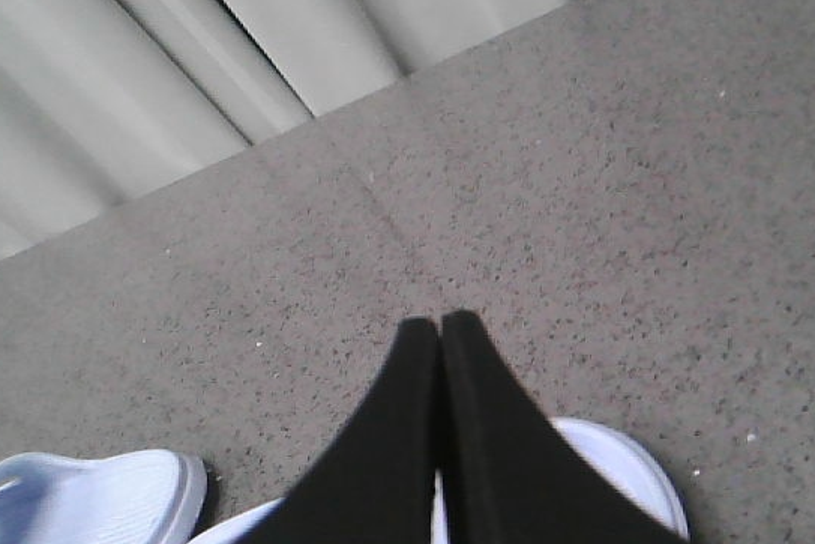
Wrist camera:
[request] How far away from the fingertips is the slipper at (137, 498)?
[reply] 34.1 centimeters
